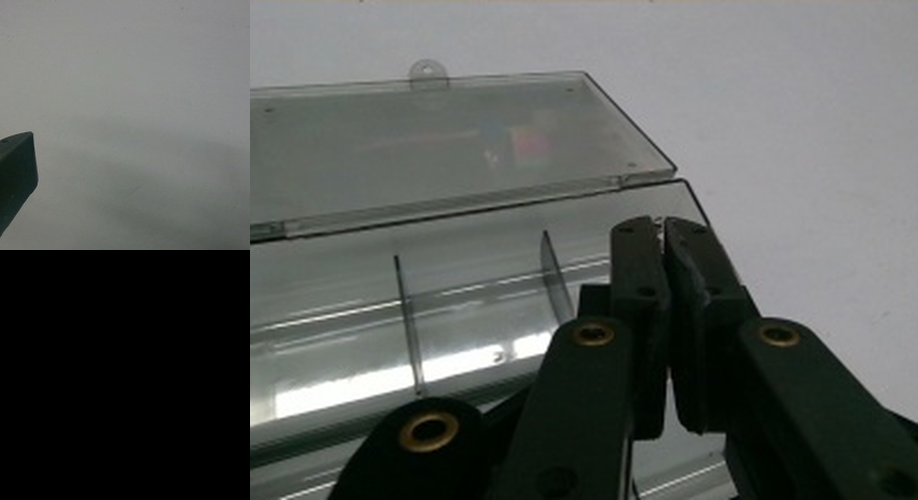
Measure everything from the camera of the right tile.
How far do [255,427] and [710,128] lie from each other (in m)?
0.264

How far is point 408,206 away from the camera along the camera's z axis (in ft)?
0.603

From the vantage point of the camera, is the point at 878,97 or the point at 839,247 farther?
the point at 878,97

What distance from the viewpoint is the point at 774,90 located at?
33.4cm

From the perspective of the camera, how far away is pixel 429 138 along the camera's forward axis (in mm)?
257

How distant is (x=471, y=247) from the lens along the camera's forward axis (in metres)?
0.207

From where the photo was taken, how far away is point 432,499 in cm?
5.3

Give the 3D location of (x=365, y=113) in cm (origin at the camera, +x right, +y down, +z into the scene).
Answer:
(-11.0, -6.9, 26.0)

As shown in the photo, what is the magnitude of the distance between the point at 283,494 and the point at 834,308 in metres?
0.239

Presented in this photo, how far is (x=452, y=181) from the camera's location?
0.243 m

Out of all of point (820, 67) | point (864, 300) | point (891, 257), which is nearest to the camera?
point (864, 300)

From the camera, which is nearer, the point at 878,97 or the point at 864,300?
the point at 864,300

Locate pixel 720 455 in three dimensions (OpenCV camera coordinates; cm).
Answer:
(5.4, 8.2, 19.1)

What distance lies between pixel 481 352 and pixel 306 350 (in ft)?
0.210

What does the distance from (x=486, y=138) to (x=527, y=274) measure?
0.278ft

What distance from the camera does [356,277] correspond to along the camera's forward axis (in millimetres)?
202

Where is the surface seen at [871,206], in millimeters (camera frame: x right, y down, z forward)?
(173, -26, 284)

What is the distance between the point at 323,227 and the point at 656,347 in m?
0.138

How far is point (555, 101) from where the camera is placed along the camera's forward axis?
0.285m

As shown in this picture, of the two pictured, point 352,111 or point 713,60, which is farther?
point 713,60

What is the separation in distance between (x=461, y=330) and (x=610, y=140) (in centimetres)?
12.1

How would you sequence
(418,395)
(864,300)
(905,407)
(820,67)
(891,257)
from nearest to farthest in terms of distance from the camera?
(418,395)
(905,407)
(864,300)
(891,257)
(820,67)

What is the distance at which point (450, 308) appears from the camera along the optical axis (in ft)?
0.687
